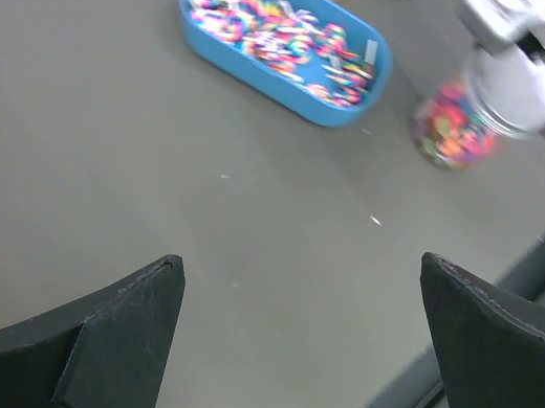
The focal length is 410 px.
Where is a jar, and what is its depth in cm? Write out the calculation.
Location: (455, 128)
Edges: (429, 98), (472, 161)
Span in the image = sqrt((472 - 429)^2 + (161 - 98)^2) = 76 px
Real span ≈ 7.3 cm
Distance from the camera = focal length * real span / span in the image = 410 * 7.3 / 76 = 39.4 cm
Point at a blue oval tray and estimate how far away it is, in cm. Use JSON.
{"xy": [271, 82], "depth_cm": 35.5}
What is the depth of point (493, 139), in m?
0.359
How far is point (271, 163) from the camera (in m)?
0.368
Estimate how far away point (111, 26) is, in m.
0.358
